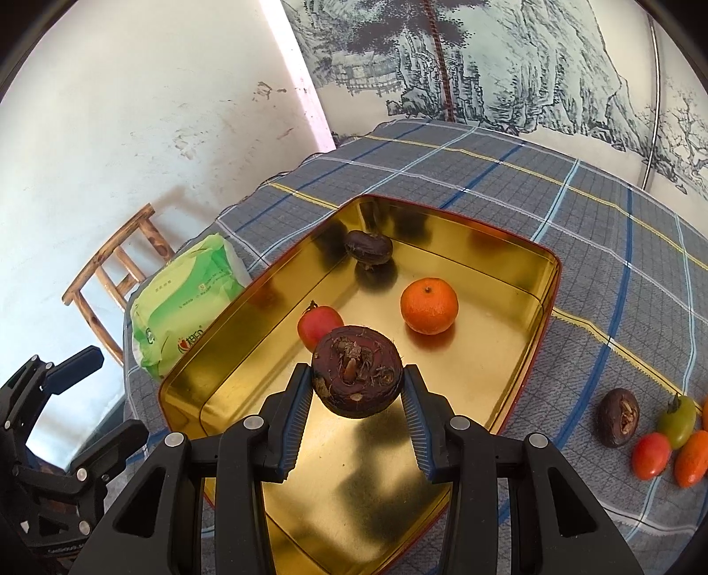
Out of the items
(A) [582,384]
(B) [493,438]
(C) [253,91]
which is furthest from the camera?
(C) [253,91]

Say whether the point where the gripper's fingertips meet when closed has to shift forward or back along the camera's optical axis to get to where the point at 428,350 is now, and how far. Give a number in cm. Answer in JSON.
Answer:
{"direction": "forward", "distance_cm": 4.8}

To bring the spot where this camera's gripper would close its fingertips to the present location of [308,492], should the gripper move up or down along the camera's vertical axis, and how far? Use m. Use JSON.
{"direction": "down", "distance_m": 0.081}

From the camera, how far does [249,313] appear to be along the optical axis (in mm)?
193

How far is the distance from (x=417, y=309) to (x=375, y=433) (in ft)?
0.269

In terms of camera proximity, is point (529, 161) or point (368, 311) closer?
point (368, 311)

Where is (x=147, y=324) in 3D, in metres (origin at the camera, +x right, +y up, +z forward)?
(-0.185, -0.022, 0.191)

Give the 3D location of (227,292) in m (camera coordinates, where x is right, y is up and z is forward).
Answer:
(-0.101, 0.006, 0.200)

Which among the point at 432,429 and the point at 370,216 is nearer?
the point at 432,429

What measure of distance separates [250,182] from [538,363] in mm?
988

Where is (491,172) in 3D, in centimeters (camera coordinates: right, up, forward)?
(18.1, 16.9, 30.1)

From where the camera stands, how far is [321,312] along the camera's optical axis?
0.180 metres

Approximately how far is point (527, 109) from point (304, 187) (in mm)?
501

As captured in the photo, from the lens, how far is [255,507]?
4.7 centimetres

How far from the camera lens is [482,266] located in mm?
197

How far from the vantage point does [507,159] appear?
0.317 m

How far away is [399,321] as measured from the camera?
0.649 feet

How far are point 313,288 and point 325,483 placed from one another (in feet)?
0.515

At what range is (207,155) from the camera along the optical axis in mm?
709

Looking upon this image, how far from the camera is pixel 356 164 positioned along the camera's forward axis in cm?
39.2

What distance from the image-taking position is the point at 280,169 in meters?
0.909

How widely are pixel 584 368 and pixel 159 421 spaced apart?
34.8cm

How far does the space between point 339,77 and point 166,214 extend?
709 mm

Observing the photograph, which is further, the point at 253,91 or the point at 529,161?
the point at 253,91

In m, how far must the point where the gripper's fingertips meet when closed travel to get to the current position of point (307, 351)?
0.080

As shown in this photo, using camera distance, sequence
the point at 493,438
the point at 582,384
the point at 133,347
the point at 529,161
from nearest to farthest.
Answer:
the point at 493,438 → the point at 582,384 → the point at 133,347 → the point at 529,161

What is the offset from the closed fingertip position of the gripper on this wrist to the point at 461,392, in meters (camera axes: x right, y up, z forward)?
(0.065, -0.021, 0.024)
